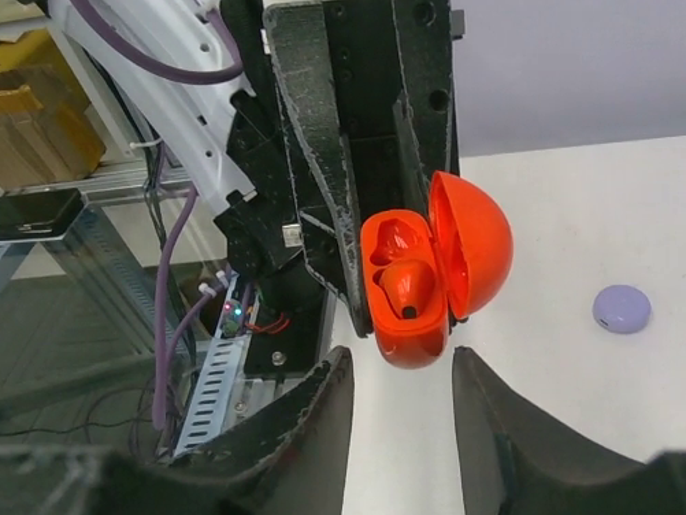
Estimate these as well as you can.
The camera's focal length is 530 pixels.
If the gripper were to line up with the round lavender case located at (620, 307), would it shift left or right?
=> Right.
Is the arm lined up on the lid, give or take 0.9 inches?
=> No.
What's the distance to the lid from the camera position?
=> Roughly 5.2 inches.
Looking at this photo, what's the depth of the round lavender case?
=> Roughly 18.8 inches.
